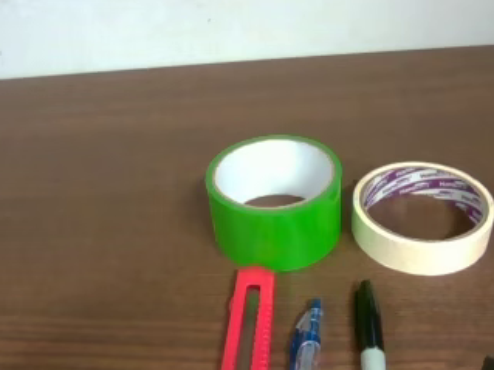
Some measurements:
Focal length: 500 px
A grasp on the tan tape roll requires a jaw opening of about 8.7cm.
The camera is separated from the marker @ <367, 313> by 28.6cm.
